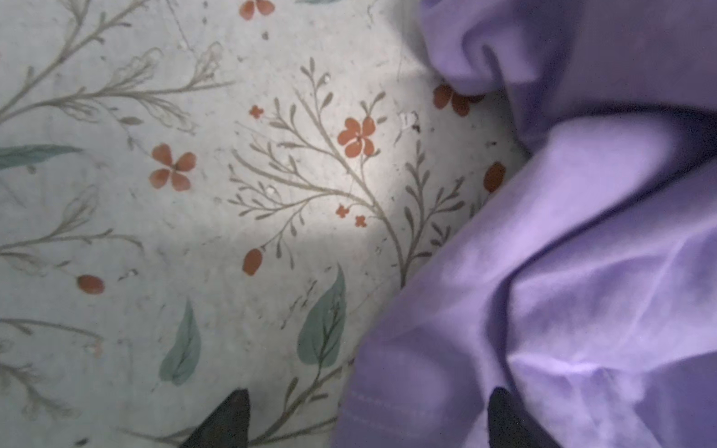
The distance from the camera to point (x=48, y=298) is ten centimetres.
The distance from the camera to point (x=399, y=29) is ten centimetres.
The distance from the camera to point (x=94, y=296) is ten centimetres.
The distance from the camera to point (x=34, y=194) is ten centimetres.
